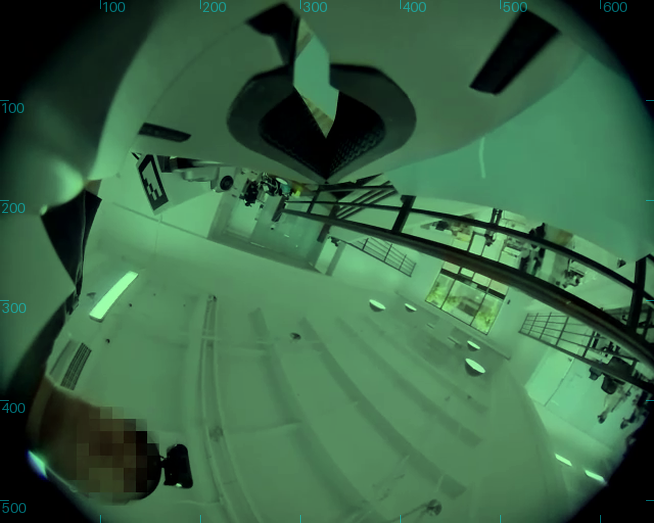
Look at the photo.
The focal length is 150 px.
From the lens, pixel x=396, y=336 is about 17.3 feet away.
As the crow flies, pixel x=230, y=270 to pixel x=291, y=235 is 8.1 feet.
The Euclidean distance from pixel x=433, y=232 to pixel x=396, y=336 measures 16.8 feet.
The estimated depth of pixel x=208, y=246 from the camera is 9.3 feet.
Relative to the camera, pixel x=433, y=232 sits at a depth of 21.5 feet.
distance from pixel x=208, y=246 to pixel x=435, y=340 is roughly 27.1 feet
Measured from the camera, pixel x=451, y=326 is 16.6 feet away.
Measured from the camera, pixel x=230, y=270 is 10.6 feet away.
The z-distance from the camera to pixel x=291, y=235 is 17.0 feet.
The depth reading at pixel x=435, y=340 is 17.1 feet.
